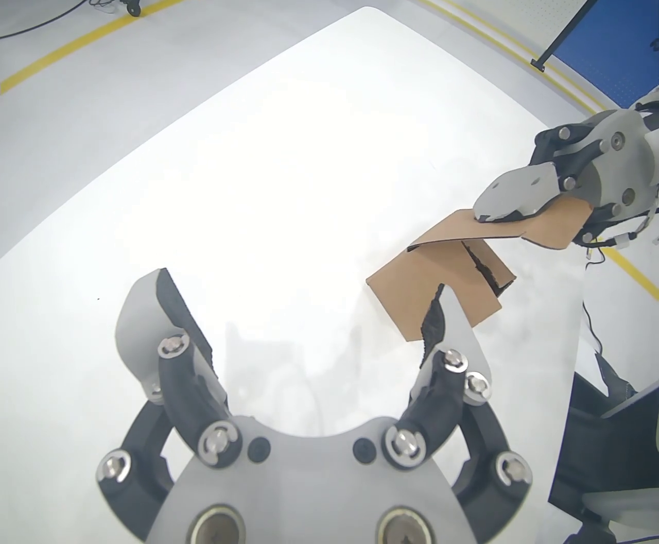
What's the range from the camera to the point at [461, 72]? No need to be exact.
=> 0.48 meters
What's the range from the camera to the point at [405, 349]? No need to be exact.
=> 0.25 meters
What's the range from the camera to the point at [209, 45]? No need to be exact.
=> 1.30 meters
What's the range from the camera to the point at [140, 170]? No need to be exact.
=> 0.25 meters
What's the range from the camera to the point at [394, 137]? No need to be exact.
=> 0.36 meters
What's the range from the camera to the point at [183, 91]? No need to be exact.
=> 1.14 meters
